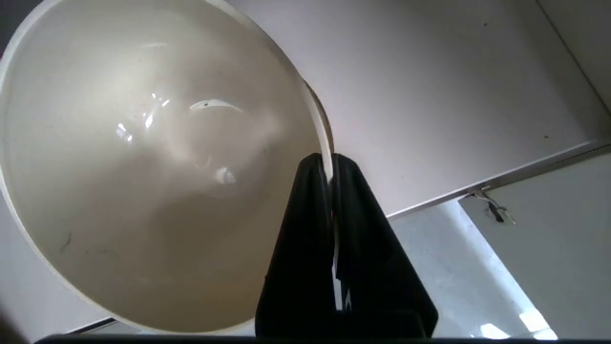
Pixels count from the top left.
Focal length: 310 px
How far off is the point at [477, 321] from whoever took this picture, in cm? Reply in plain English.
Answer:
Relative to the camera, the point at [477, 321] sits at a depth of 54.4 centimeters.
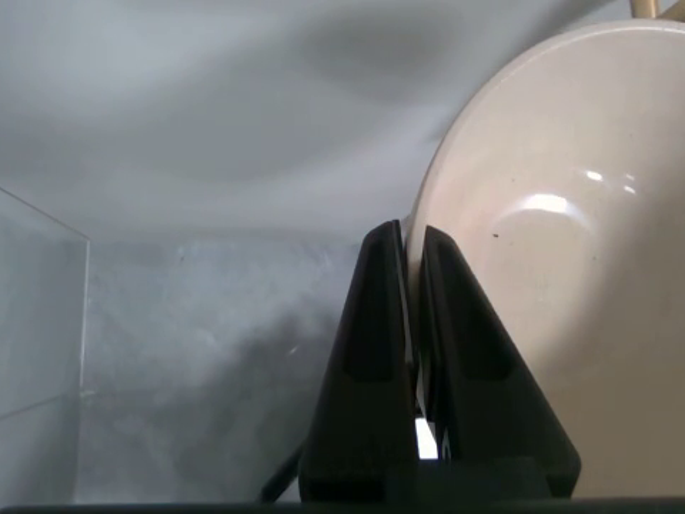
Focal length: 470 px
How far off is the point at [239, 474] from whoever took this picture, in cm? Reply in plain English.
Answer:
Relative to the camera, the point at [239, 474] sits at a depth of 77.3 centimeters.
